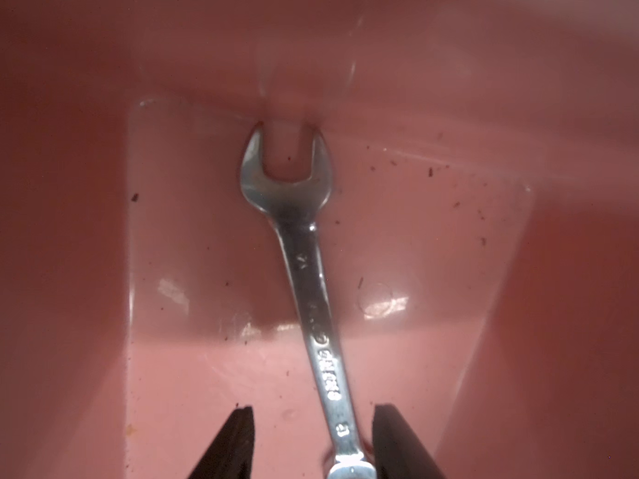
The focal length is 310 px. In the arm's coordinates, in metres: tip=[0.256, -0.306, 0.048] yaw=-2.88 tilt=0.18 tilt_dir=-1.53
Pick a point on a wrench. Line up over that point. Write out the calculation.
Wrench: pixel (311, 290)
Spot straight below the gripper: (315, 349)
Offset right in the image ≈ -0.001 m
Offset up in the image ≈ 0.023 m
Image right, in the arm's axes = (cos(yaw), sin(yaw)) = (cos(-2.88), sin(-2.88)) = (-0.966, -0.259)
Image up, in the arm's axes = (-sin(yaw), cos(yaw)) = (0.259, -0.966)
Move = offset right × image right + offset up × image up = -0.001 × (-0.966, -0.259) + 0.023 × (0.259, -0.966) = (0.007, -0.022) m
Target = tip + move = (0.256, -0.306) + (0.007, -0.022) = (0.263, -0.328) m
Length of the move = √(0.007² + (-0.022)²) = 0.023 m
Lined up before the move (within 0.02 m)? 0.023 ≥ 0.02, so no
